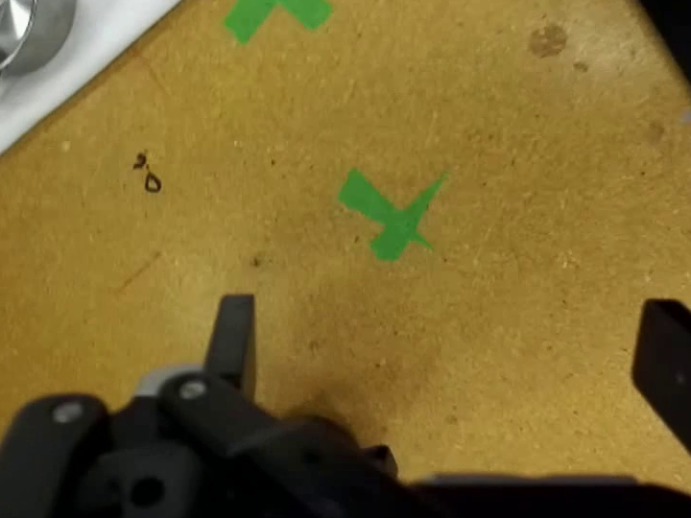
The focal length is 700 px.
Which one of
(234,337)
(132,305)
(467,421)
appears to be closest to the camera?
(234,337)

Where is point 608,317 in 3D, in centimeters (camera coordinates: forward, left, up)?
(44.7, -16.4, -3.7)

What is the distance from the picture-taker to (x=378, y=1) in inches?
17.40

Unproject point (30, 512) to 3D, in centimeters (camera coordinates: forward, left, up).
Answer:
(8.6, 3.9, -3.1)

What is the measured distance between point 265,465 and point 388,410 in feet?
1.35

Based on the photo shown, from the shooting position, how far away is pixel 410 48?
0.44 metres

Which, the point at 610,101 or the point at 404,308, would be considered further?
the point at 404,308

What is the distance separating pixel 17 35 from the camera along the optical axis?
0.49 m

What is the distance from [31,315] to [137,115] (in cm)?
18.6

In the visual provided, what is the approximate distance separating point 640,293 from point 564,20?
17.2cm

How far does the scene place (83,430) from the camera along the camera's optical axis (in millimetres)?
102

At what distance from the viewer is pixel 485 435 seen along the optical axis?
1.581ft

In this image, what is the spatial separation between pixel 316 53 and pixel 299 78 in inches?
0.76

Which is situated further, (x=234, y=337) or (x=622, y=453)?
(x=622, y=453)

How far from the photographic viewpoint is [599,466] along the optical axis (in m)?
0.47

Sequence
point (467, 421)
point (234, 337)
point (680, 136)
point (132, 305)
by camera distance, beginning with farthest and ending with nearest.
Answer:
1. point (132, 305)
2. point (467, 421)
3. point (680, 136)
4. point (234, 337)

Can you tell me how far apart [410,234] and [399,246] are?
0.01m

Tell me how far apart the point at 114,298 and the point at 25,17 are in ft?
0.69

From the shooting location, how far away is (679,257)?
1.414ft

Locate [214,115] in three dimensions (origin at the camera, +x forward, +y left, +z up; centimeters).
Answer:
(48.1, 9.1, 9.9)

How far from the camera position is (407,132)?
1.491 feet

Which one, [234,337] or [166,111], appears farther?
[166,111]

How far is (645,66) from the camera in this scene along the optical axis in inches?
16.37
